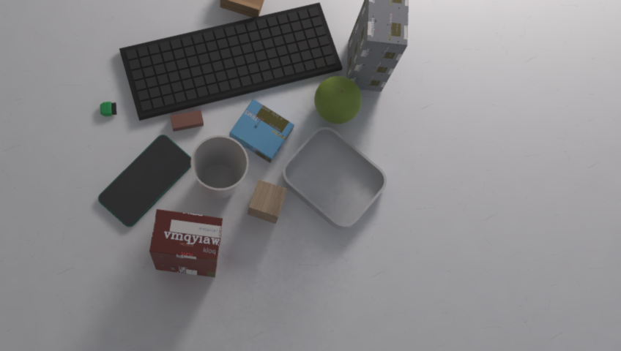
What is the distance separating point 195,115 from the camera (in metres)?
1.32

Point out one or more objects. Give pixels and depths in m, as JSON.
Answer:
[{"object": "block", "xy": [266, 201], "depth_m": 1.262}, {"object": "box", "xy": [377, 42], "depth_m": 1.209}]

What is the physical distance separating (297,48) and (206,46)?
0.515ft

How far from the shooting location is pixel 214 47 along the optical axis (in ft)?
4.45

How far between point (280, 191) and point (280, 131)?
0.362ft

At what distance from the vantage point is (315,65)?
54.15 inches

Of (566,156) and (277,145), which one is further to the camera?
(566,156)

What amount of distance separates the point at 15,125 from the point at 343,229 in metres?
0.56

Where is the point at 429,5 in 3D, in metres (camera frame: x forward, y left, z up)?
(1.452, -0.217, 0.310)

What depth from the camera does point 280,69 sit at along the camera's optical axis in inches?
53.62

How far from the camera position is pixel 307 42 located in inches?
54.53

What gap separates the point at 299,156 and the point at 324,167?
0.155ft

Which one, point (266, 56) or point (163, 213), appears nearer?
point (163, 213)

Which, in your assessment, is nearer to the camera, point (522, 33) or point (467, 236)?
point (467, 236)

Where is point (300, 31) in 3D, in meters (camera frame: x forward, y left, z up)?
(1.386, 0.017, 0.250)

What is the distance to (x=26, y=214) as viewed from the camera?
125.7cm

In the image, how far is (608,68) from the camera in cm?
146.3

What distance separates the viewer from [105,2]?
1373 millimetres
